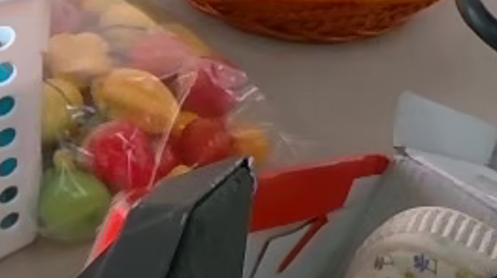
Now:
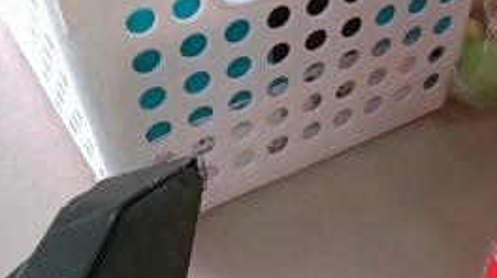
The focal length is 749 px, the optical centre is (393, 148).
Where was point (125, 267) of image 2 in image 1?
on the gripper
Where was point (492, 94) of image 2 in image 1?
[79, 225]
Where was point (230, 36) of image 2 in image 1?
out of view
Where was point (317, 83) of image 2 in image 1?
out of view
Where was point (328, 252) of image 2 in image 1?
out of view
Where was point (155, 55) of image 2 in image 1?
out of view
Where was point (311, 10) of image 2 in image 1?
out of view
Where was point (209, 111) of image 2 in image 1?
out of view
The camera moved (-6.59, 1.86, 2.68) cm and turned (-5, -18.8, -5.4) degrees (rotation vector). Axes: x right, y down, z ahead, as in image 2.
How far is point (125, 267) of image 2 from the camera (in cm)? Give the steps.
In image 1: it moves with the camera, so can't triangulate
Depth by eye ≈ 7.4 cm
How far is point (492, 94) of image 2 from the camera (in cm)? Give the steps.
In image 1: (79, 225)
Lens distortion: small
With the camera's turn undone = (79, 225) rotated by (5, 18.8, 5.4) degrees = (339, 139)
Parallax in x = 339 − 492 = -153 px
Pixels from centre = 339 − 393 = -54 px
Depth = (focal length × move right − pixels from centre × move ahead) ÷ parallax = (749 × (-6.59) − (-54) × 2.68) ÷ (-153) = (-4935.91 − (-144.72)) ÷ (-153) = -4791.19 ÷ (-153) = 31.3 cm
